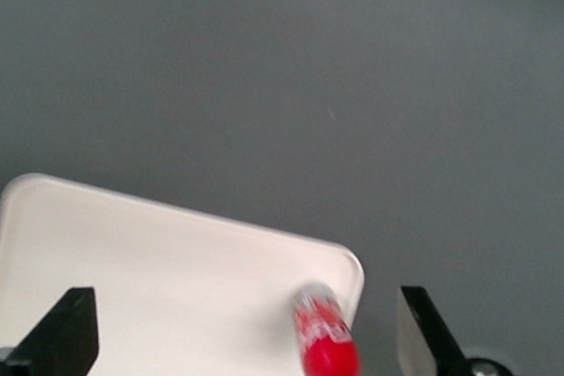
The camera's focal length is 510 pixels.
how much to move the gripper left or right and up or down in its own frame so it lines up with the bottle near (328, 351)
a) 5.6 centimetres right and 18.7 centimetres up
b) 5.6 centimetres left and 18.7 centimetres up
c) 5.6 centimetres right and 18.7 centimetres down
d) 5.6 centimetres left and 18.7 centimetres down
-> c)
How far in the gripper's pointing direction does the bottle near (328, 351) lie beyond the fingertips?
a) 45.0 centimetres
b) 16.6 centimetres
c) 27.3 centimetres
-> c)
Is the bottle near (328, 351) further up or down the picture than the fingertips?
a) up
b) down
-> b)
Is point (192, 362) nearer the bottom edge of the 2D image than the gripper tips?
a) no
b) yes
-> b)
